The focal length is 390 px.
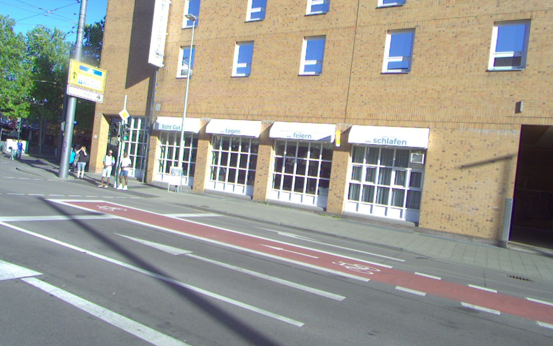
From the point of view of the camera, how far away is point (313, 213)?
59.0ft

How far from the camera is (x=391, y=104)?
1679cm

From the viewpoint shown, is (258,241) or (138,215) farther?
(138,215)

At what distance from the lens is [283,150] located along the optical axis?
21.8 m

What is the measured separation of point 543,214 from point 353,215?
51.6 feet

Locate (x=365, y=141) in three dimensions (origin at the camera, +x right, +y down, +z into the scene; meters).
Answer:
(3.70, -1.26, 16.74)

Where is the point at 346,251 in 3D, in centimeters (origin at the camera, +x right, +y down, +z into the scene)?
(176, 192, 1012)

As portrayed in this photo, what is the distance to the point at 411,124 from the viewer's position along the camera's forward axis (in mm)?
16330

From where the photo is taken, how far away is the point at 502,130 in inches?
585

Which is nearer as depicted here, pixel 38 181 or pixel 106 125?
pixel 38 181

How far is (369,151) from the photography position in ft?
57.3

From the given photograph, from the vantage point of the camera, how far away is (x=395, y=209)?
54.7ft

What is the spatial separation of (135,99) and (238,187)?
9315 mm

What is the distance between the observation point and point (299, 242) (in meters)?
10.6

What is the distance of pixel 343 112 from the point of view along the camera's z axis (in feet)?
58.0

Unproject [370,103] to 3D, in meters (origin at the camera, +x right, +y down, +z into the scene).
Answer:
(3.99, -2.86, 17.13)

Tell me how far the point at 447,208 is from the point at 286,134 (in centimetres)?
740

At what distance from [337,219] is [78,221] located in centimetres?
1117

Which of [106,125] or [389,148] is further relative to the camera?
[106,125]

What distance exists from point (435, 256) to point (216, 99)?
13.7 metres

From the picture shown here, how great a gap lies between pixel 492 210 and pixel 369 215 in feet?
14.8

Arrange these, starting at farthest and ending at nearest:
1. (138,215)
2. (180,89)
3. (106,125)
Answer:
1. (106,125)
2. (180,89)
3. (138,215)

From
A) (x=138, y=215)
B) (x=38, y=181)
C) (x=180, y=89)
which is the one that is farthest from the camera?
(x=180, y=89)
